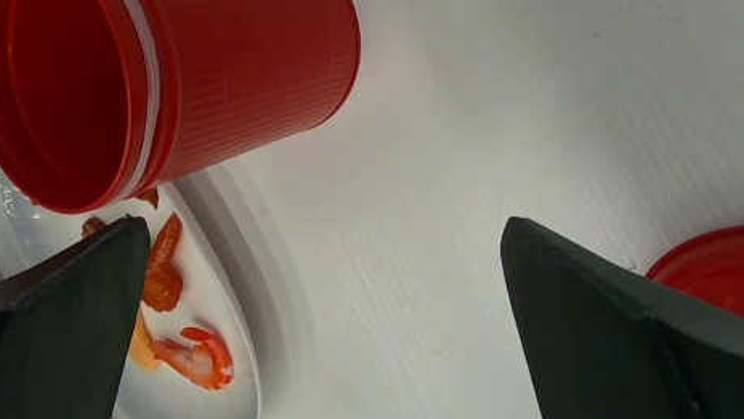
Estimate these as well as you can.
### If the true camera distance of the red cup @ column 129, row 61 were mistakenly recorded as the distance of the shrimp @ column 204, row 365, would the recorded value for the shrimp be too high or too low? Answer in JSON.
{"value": "too low"}

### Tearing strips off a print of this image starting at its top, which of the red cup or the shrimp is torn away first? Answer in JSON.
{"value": "the red cup"}

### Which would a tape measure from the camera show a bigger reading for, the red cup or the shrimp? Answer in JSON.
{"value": "the shrimp"}

